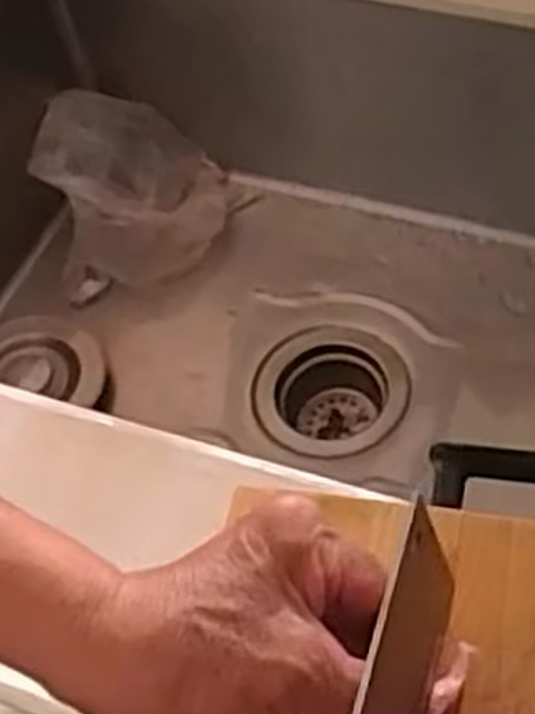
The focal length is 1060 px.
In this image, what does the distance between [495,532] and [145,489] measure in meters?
0.161

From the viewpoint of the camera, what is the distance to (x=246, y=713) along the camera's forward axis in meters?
0.325

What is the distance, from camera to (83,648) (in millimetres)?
326

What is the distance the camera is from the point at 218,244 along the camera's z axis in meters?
0.847

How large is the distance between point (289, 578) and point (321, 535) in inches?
0.70

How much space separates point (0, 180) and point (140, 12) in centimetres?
16.3

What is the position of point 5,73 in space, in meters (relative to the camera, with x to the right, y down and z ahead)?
(-0.191, -0.210, 0.794)

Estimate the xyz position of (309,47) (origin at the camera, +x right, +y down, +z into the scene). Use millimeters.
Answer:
(30, -220, 741)

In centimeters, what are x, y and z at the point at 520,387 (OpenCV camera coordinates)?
(17.8, 2.1, 73.2)

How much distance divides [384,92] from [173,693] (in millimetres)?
529

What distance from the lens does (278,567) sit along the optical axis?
1.097ft

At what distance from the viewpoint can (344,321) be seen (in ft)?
2.586

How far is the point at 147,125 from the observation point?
85.0cm

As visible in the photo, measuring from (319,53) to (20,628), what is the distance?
520mm

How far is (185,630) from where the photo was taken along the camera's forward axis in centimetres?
32.3

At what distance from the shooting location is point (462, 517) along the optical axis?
0.418 metres

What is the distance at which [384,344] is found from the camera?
772 mm
